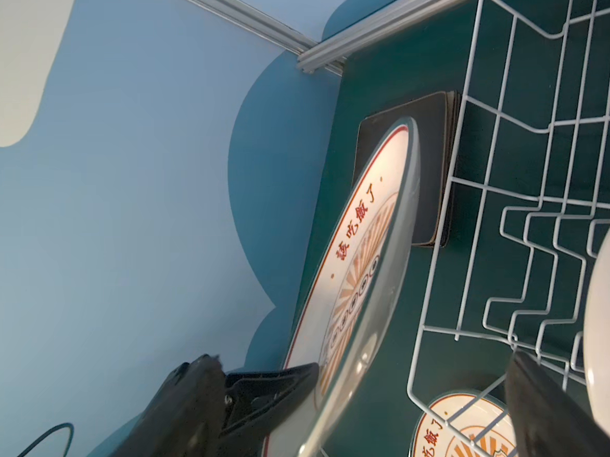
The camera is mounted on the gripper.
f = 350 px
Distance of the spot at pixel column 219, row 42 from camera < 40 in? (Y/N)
Y

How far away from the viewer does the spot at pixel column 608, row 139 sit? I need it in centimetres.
Roughly 29.1 cm

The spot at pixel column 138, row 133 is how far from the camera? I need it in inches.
Roughly 27.1 in

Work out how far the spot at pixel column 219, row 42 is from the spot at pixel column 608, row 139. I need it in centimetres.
Roughly 69.9 cm

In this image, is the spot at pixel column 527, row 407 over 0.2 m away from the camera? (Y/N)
N

